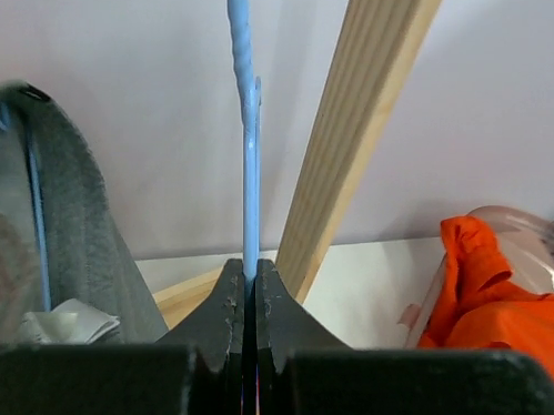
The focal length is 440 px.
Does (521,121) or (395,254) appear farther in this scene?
(395,254)

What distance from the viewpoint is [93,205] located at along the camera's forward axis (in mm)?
310

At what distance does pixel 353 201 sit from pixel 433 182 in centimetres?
12.7

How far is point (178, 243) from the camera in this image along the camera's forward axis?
2.209 ft

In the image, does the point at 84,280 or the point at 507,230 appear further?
the point at 507,230

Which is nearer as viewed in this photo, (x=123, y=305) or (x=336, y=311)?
(x=123, y=305)

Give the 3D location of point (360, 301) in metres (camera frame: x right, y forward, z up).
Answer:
(0.132, 0.709, -0.152)

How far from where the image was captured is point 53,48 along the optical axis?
1.242 ft

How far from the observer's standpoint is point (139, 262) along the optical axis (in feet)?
2.225

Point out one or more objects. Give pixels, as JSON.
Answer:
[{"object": "light-blue wire hanger", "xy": [245, 103]}]

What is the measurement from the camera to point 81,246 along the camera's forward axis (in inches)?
11.93

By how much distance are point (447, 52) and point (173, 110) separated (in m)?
0.303

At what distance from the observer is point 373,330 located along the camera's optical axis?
2.242 feet

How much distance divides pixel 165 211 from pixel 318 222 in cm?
30.1

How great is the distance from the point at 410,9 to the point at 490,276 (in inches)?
19.18

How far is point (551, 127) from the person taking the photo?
0.631 m

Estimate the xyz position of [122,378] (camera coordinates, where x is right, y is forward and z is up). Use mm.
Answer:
(-12, 32, -13)

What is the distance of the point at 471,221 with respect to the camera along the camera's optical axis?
659mm
